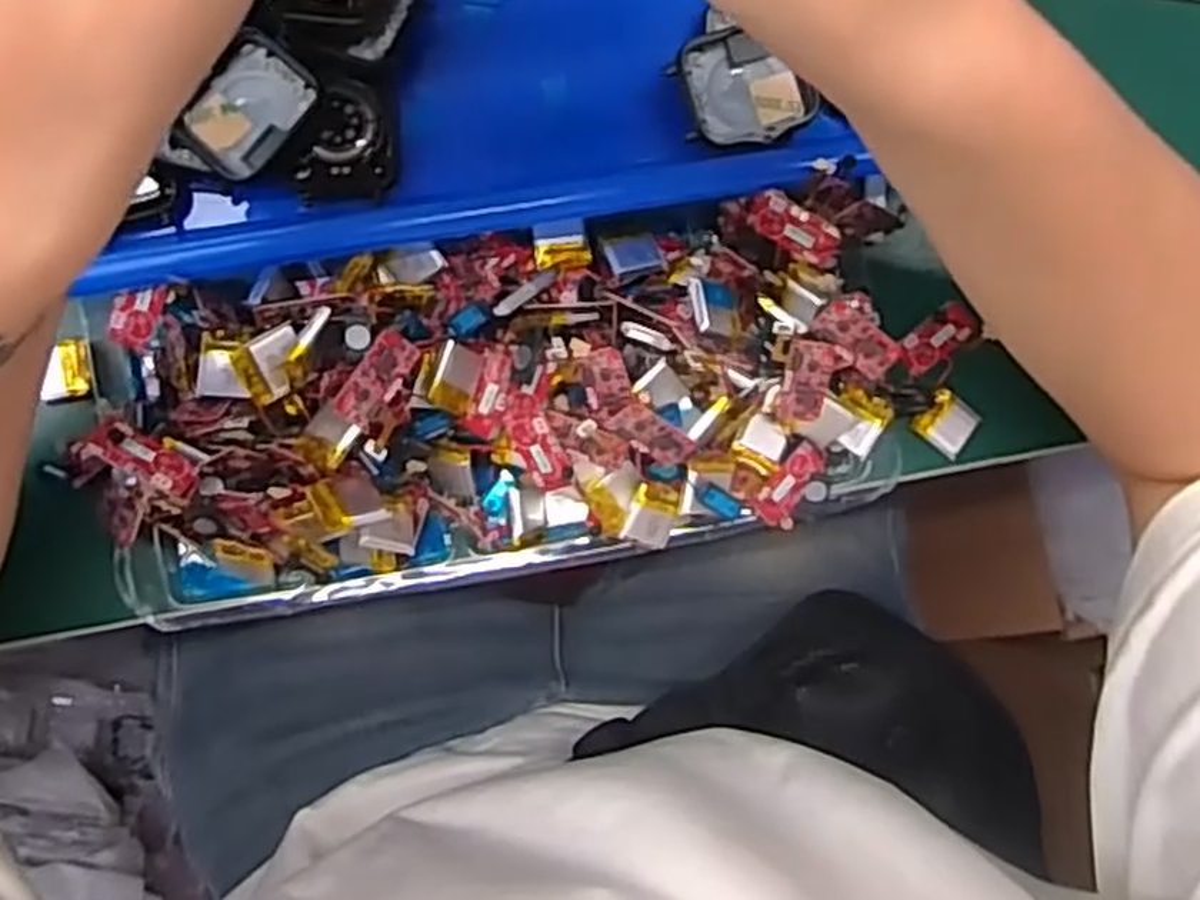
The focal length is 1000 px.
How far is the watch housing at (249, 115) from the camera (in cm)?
31.3
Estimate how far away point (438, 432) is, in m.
0.296
